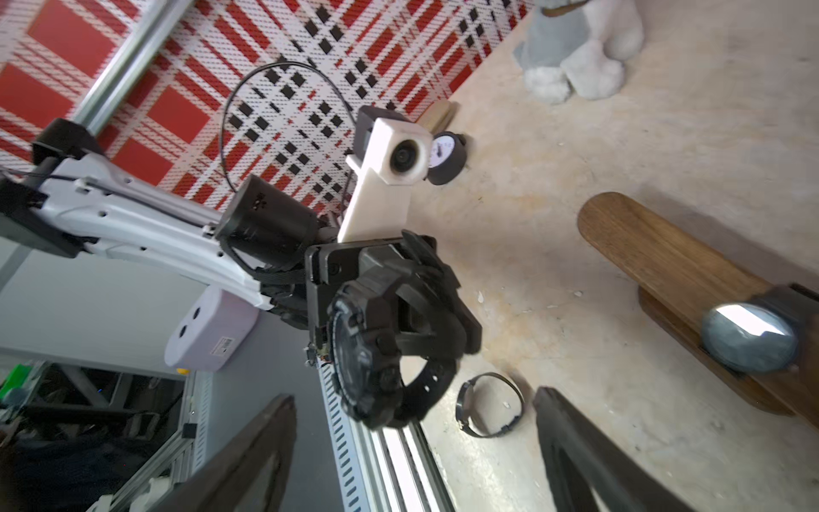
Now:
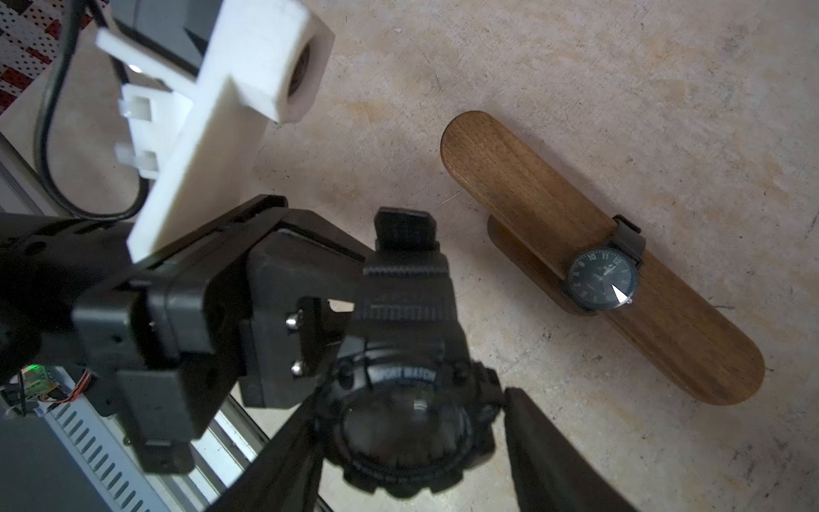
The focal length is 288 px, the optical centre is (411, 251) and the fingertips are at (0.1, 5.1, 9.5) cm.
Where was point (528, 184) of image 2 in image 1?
[659, 246]
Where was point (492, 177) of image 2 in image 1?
[622, 240]
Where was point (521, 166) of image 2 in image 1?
[652, 232]
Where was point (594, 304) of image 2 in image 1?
[744, 366]
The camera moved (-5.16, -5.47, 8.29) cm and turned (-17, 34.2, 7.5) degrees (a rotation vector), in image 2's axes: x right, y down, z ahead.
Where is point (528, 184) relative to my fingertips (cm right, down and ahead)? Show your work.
Same point in image 1: (659, 246)
Lens distortion: small
With the camera's turn undone = (659, 246) rotated by (17, -34.2, -7.5) degrees = (442, 151)
Shift in x = 442 - 528 = -86 px
Pixels from centre = 442 - 411 = 31 px
Depth = (focal length · move right - pixels from centre · move ahead) / shift = (288 · (-5.16) - 31 · 8.29) / (-86) = (-1486.08 - 256.99) / (-86) = -1743.07 / (-86) = 20.3 cm
Right of the camera ≈ 8.2 cm
Down from the camera ≈ -4.5 cm
From the fingertips = (right, down, depth) - fingertips = (8.2, -4.5, 20.3) - (0.1, 5.1, 9.5) = (8.1, -9.6, 10.8) cm
If I closed now, would that point be between the fingertips? no
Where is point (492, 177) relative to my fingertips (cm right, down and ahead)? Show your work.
Same point in image 1: (622, 240)
Lens distortion: small
With the camera's turn undone = (622, 240) rotated by (17, -34.2, -7.5) degrees = (418, 146)
Shift in x = 418 - 492 = -74 px
Pixels from centre = 418 - 411 = 7 px
Depth = (focal length · move right - pixels from centre · move ahead) / shift = (288 · (-5.16) - 7 · 8.29) / (-74) = (-1486.08 - 58.03) / (-74) = -1544.11 / (-74) = 20.9 cm
Right of the camera ≈ 5.9 cm
Down from the camera ≈ -5.0 cm
From the fingertips = (right, down, depth) - fingertips = (5.9, -5.0, 20.9) - (0.1, 5.1, 9.5) = (5.8, -10.1, 11.4) cm
If I closed now, would that point be between the fingertips? no
